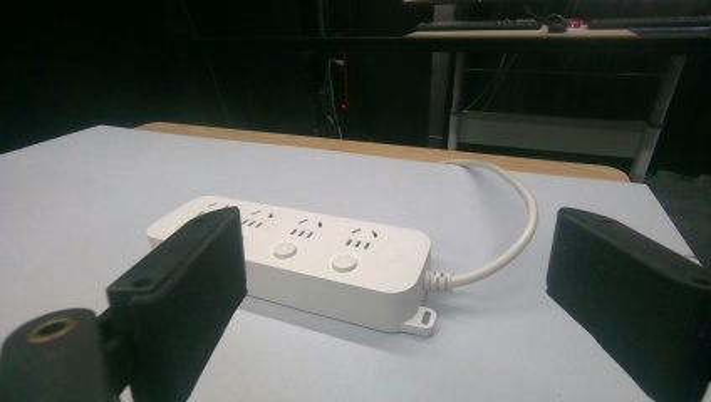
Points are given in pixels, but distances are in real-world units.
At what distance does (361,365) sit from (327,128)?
81.27 inches

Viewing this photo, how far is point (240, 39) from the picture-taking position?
50.59 inches

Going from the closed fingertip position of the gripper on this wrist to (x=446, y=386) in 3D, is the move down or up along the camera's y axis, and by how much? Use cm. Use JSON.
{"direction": "down", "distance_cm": 8.7}

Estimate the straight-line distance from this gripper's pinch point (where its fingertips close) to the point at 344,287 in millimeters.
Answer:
108

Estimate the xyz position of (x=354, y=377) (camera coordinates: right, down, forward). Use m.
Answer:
(0.000, 0.092, 0.189)

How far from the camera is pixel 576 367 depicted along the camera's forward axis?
0.190 m

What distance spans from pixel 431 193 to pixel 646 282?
30.3cm

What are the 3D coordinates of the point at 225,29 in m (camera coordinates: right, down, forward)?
(-0.527, -0.699, 1.477)

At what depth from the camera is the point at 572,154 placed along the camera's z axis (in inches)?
67.41

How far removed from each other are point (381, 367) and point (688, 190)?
231.3 cm

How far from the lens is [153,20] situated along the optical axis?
129.6 centimetres

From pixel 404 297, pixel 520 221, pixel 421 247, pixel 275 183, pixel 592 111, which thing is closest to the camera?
pixel 404 297

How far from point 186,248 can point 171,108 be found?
5.081 ft

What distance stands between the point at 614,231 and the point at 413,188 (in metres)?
0.302

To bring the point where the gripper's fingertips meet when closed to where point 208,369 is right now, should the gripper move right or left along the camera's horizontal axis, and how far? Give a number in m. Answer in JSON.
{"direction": "left", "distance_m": 0.088}

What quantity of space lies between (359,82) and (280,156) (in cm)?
177.4

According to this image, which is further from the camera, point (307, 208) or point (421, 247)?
point (307, 208)

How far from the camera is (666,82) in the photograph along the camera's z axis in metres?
1.314

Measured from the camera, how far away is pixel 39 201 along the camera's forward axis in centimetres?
38.2

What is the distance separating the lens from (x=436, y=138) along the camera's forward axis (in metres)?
2.030

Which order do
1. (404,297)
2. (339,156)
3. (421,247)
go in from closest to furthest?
(404,297)
(421,247)
(339,156)

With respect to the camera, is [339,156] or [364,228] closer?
[364,228]

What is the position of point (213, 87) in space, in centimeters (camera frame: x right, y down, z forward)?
(-62.2, -49.8, 160.1)

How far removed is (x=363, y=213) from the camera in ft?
1.110

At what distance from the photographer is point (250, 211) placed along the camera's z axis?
28.6 centimetres

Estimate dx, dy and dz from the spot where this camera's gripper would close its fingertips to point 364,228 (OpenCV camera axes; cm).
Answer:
(-0.2, 1.3, 14.7)

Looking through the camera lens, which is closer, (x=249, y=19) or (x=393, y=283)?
(x=393, y=283)
